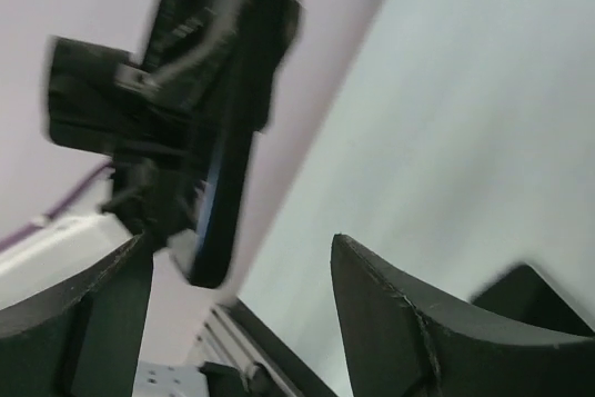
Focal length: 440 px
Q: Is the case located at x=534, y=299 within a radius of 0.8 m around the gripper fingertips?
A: yes
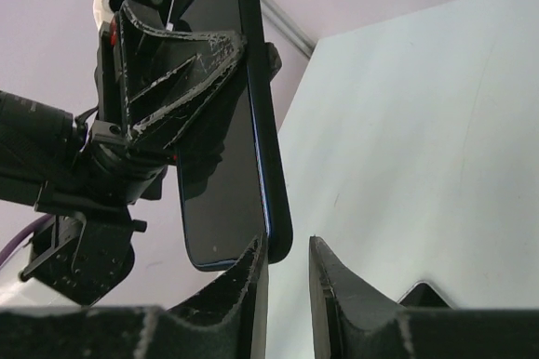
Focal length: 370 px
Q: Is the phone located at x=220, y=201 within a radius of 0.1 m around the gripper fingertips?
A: yes
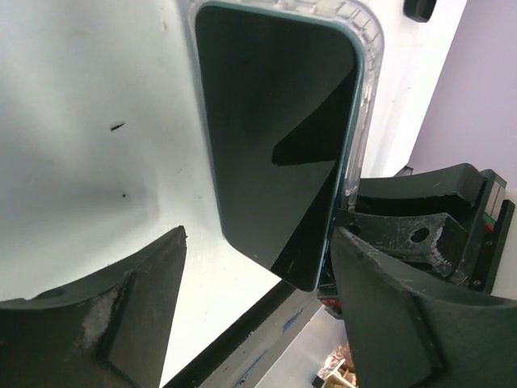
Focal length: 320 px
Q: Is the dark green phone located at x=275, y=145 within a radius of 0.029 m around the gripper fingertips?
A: no
